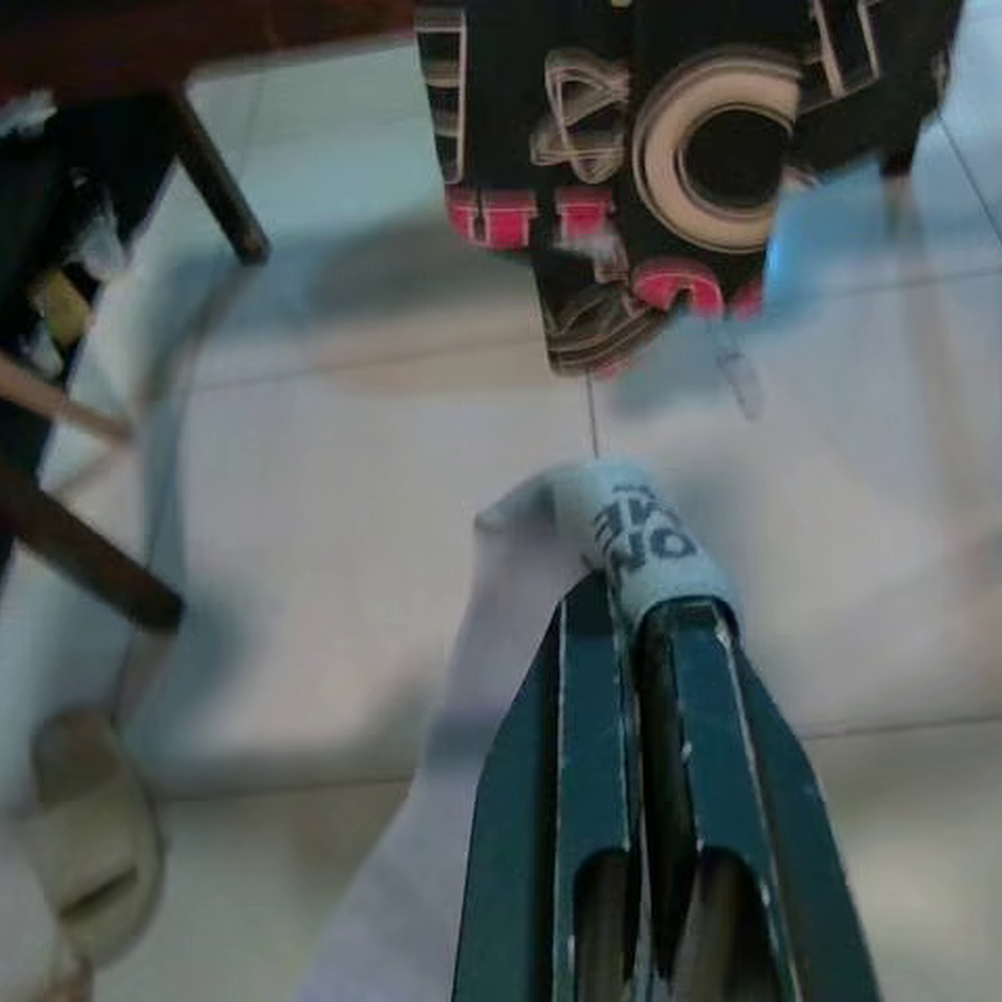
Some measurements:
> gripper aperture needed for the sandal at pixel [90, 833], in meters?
Approximately 0.118 meters.
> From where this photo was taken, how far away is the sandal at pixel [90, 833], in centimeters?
It's roughly 81.1 centimeters from the lens.
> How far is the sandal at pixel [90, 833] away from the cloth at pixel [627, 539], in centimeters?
About 92.0 centimeters apart.
